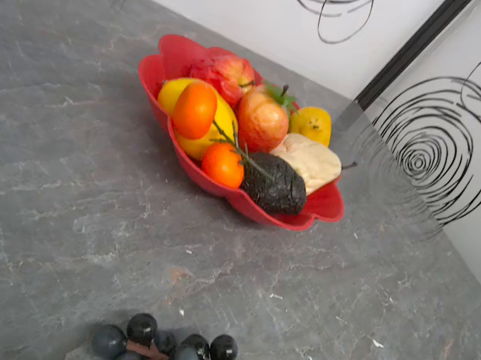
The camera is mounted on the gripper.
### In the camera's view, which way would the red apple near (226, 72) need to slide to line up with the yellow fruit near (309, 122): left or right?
Right.

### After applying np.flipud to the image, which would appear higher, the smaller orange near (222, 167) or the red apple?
The smaller orange.

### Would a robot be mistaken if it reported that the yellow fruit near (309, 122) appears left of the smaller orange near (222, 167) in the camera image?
Yes.

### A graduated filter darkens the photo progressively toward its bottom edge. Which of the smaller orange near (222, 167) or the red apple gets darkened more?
The smaller orange.

